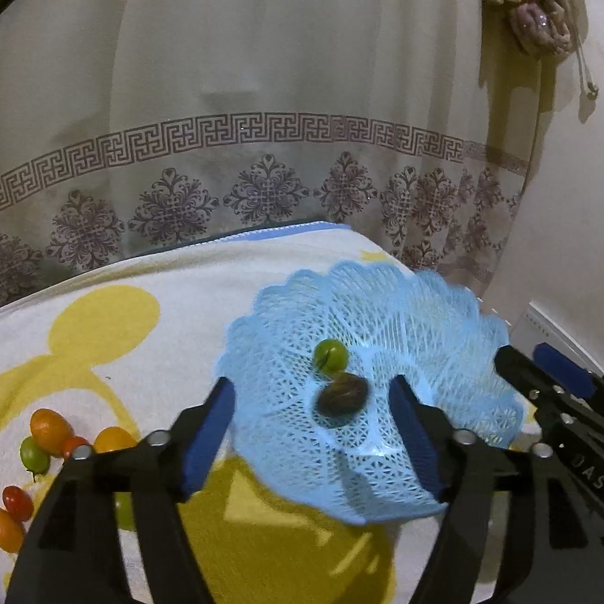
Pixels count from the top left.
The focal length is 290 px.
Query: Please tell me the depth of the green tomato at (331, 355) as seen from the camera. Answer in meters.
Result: The green tomato at (331, 355) sits about 0.221 meters away.
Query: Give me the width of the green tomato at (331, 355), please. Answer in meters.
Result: I'd estimate 0.029 meters.
